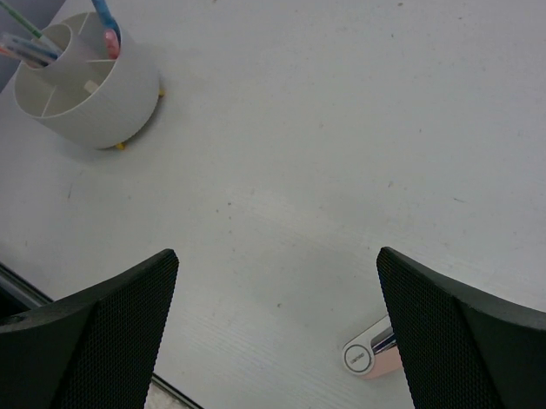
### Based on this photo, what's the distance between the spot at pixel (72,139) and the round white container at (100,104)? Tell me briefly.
~7.7 centimetres

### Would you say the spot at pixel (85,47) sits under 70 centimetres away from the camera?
Yes

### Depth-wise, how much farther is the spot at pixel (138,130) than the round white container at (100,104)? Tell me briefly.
Estimated 8.0 centimetres.

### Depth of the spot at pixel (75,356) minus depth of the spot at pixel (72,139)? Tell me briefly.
About -34.3 centimetres.

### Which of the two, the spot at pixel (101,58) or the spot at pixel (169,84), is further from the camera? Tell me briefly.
That's the spot at pixel (169,84).

